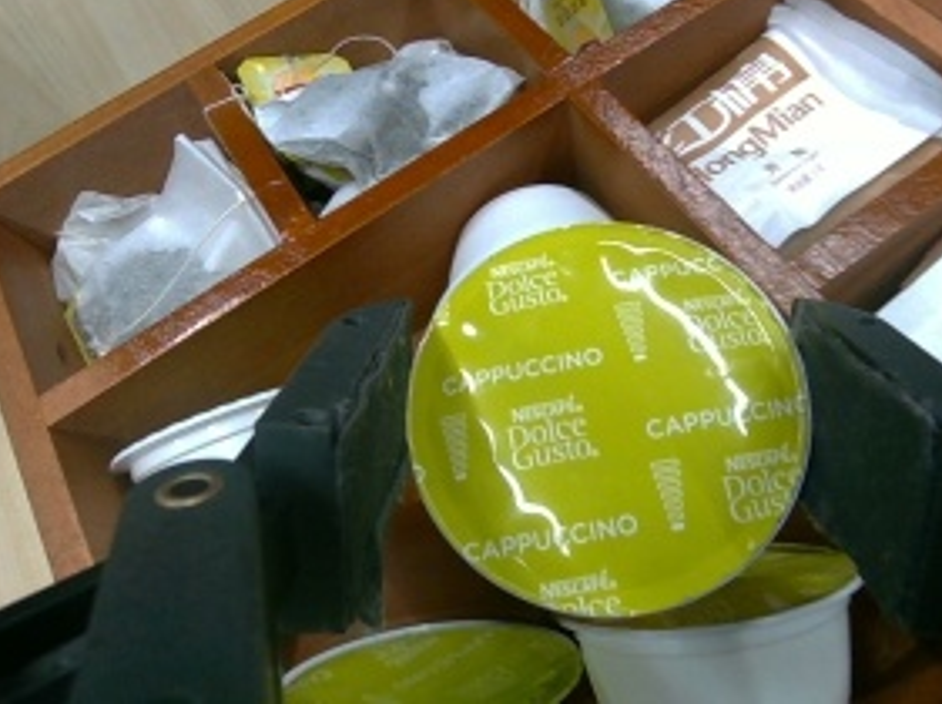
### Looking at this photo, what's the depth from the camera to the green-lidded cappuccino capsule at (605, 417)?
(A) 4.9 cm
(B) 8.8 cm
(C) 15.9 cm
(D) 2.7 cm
B

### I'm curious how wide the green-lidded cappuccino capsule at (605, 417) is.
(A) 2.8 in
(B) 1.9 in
B

